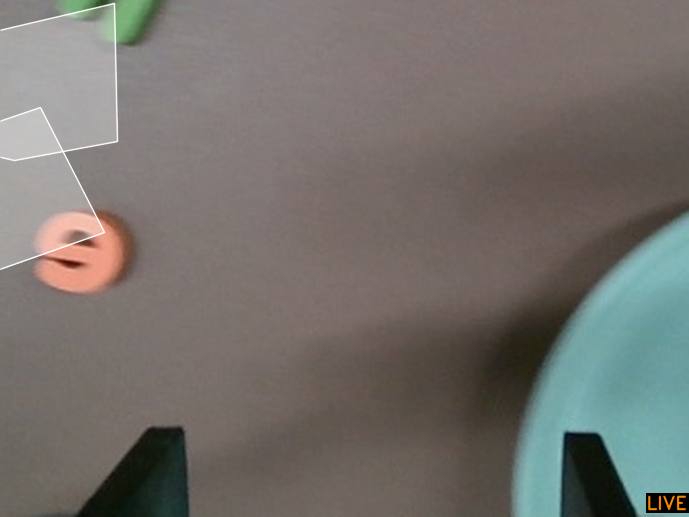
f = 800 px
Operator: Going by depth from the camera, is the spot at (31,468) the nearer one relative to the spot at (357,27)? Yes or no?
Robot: No.
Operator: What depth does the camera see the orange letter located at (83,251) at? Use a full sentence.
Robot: The orange letter located at (83,251) appears at a camera distance of 25.7cm.
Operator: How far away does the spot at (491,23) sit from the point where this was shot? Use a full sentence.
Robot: Along the camera's viewing axis, the spot at (491,23) is 24.0cm out.
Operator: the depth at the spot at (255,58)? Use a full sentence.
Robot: The spot at (255,58) is at a depth of 24.8cm.
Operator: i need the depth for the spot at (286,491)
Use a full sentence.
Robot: From the viewpoint of this photo, the spot at (286,491) is 27.7cm away.
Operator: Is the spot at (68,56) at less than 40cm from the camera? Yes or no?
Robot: Yes.
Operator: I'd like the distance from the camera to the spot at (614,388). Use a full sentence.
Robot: The distance between the camera and the spot at (614,388) comes out to 25.1cm.
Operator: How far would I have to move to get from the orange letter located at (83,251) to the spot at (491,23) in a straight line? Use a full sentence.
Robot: Taking depth into account, the orange letter located at (83,251) and the spot at (491,23) are 14.6cm apart.
